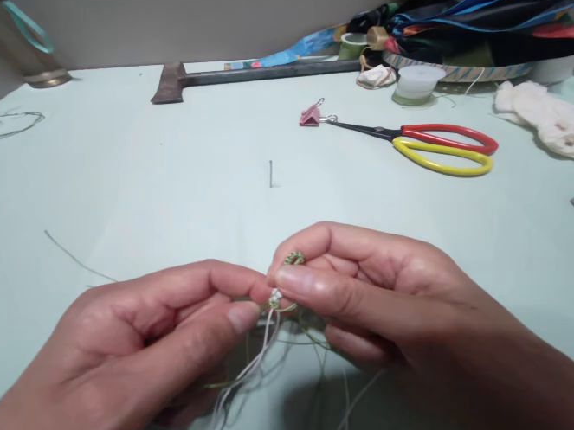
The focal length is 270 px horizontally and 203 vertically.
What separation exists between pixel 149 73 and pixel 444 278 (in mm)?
516

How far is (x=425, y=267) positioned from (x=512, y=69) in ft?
1.221

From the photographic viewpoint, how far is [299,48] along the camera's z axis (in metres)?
0.369

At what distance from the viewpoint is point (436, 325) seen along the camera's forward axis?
0.098 m

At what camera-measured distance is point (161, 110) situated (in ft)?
1.015

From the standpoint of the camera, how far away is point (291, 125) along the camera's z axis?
0.951 ft

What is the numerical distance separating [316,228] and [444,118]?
276 mm

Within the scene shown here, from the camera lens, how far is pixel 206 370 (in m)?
0.104

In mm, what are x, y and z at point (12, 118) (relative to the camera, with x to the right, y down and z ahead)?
(-356, -165, 309)

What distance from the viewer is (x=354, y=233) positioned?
0.437 ft

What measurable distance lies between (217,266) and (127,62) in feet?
5.681

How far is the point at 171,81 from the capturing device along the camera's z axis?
33.0 centimetres

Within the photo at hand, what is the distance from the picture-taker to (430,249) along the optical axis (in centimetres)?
12.4

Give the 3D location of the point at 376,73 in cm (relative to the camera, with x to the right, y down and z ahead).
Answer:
(11.8, -24.7, 32.8)

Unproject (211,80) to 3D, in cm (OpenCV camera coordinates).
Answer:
(-10.8, -25.6, 34.8)

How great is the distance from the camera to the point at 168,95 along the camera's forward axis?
0.323 metres
